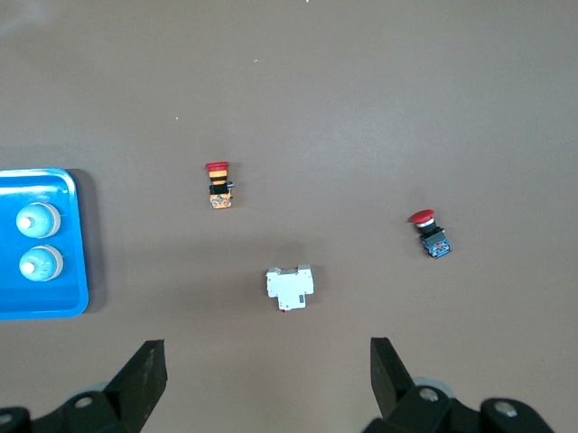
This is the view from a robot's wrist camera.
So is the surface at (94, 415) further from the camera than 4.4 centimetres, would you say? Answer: yes
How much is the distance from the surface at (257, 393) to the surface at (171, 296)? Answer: approximately 24.5 centimetres
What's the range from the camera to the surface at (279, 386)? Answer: approximately 64.9 centimetres
